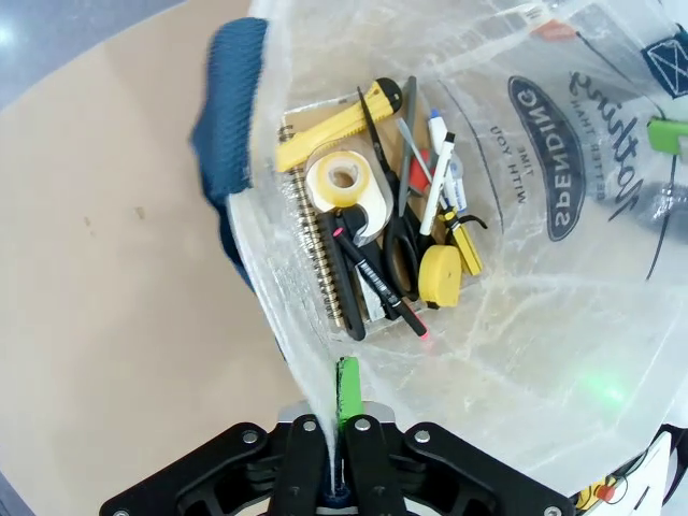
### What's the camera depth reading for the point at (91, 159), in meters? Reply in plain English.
Roughly 0.33 meters from the viewpoint.

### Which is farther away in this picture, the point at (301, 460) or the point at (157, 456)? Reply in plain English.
The point at (157, 456) is more distant.

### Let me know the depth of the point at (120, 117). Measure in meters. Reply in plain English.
It's about 0.33 meters away.

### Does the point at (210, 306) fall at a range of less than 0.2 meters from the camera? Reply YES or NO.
NO

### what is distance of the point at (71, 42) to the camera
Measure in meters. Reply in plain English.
The depth is 0.29 meters.

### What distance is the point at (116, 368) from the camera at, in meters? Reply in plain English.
The depth is 0.36 meters.

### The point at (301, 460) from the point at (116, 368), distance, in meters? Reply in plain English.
The distance is about 0.37 meters.

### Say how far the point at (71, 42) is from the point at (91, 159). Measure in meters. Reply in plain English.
About 0.15 meters, straight-line.

